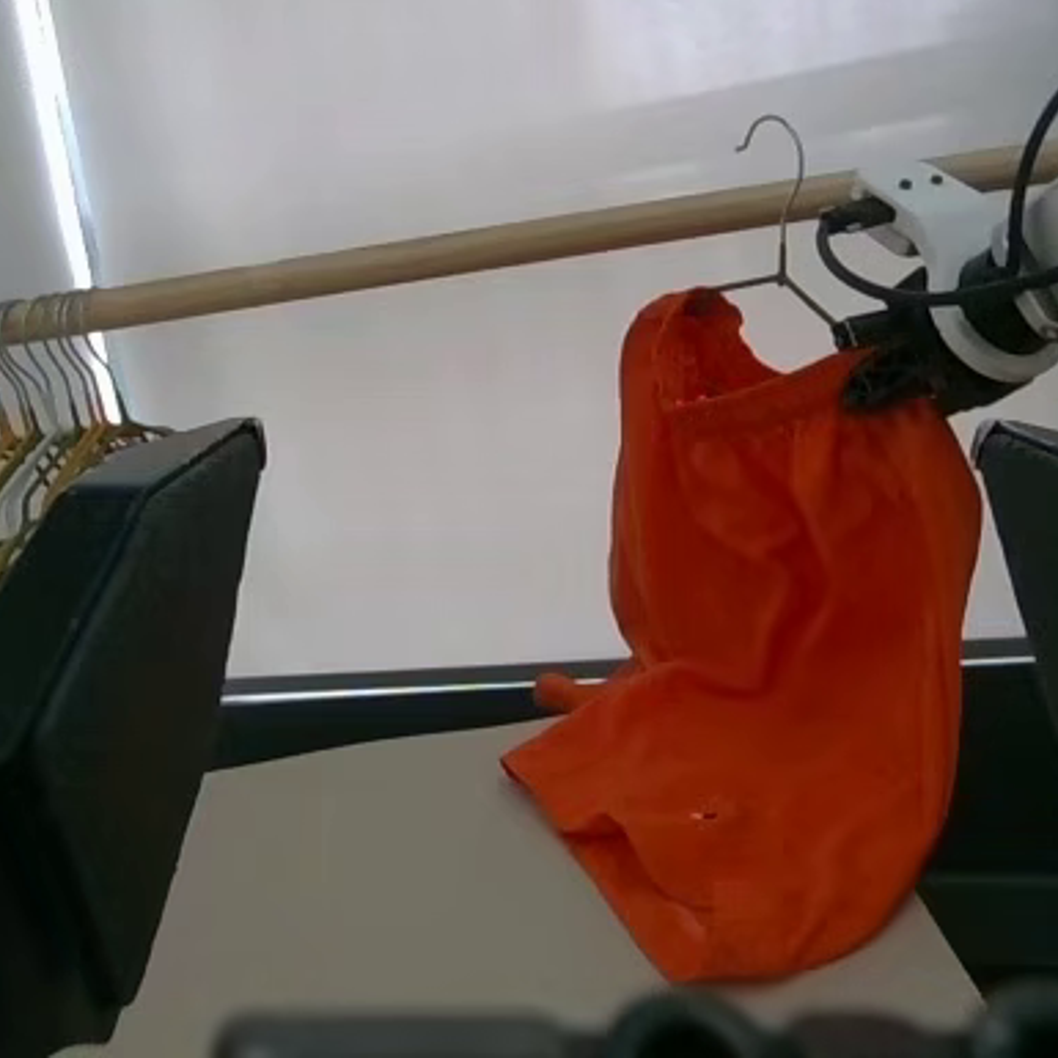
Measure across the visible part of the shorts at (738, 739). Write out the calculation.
True span ≈ 28.1 cm
Edges: (671, 976), (849, 353)
Span in the image = √((849 - 671)² + (976 - 353)²) = 648 px
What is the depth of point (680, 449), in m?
0.580
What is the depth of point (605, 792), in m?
0.572
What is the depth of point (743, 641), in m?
0.595
